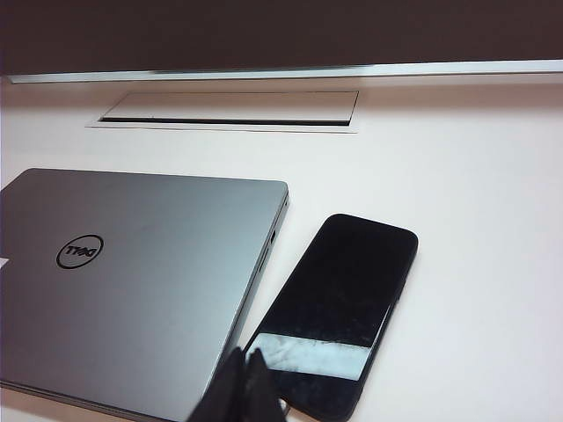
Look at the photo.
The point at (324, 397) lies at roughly 9.5in from the camera.
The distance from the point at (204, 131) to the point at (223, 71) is 6.6in.
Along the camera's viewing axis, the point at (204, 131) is 20.9in out.
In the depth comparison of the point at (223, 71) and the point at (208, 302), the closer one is the point at (208, 302).
